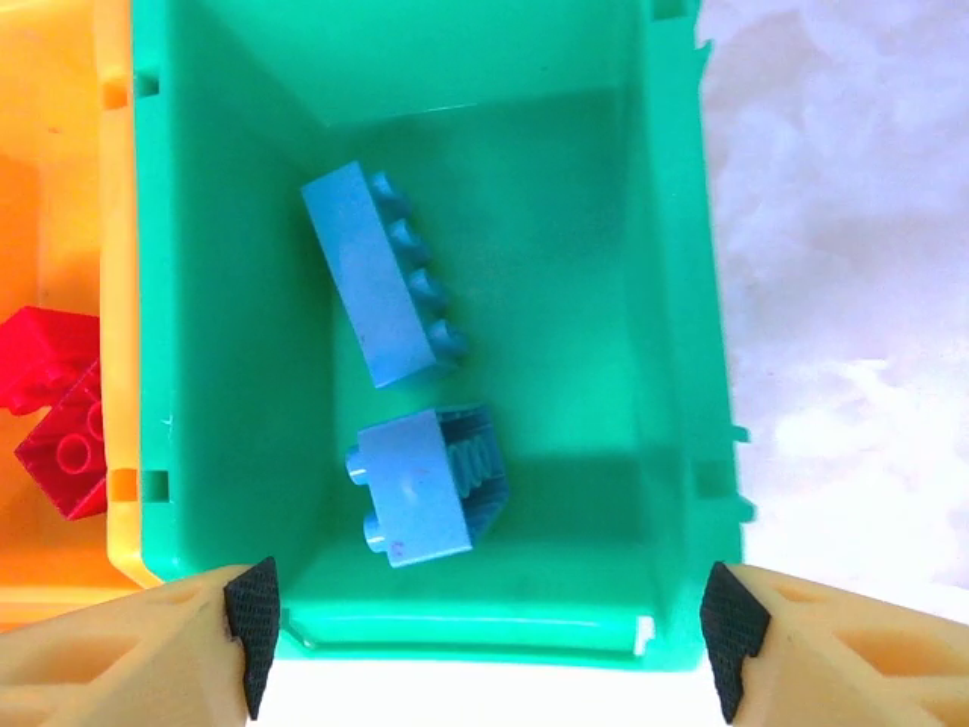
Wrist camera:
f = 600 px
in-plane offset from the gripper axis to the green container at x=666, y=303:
right by 33 mm, up by 36 mm
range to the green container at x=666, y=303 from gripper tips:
60 mm
